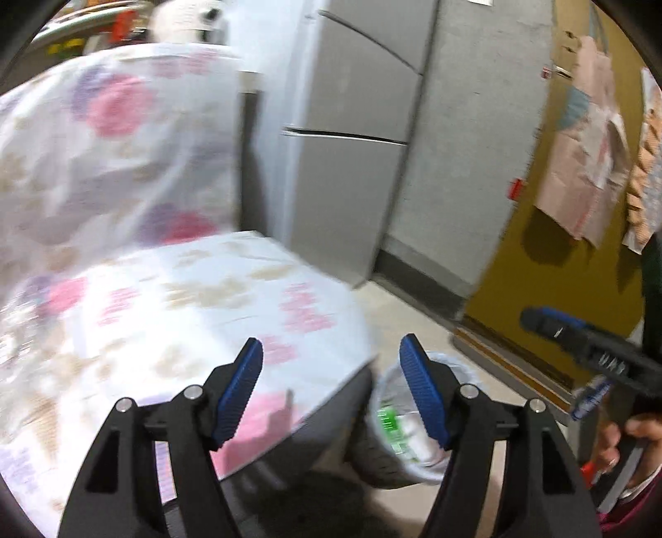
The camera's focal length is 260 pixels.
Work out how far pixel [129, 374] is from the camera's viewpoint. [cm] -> Its depth is about 16.4 cm.
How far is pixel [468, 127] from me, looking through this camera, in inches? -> The camera is 27.1 in from pixel [468, 127].
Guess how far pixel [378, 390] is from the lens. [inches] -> It's roughly 16.1 in from the lens.
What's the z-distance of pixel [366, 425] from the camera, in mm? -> Close to 385 mm.
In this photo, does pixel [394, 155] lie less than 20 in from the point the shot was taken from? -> No
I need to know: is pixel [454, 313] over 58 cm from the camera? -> Yes
